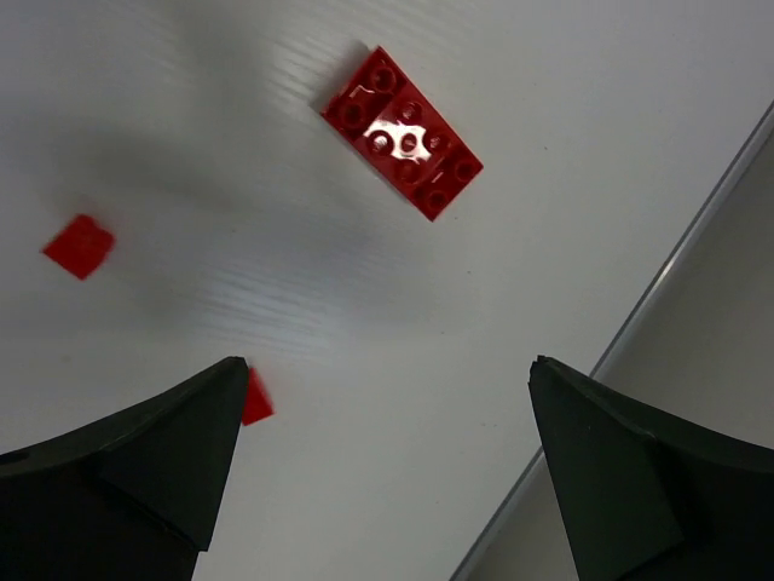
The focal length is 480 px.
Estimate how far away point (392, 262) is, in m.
0.226
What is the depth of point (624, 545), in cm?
9.0
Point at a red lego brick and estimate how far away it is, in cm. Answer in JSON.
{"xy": [380, 111], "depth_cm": 17.7}
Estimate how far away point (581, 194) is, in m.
0.241
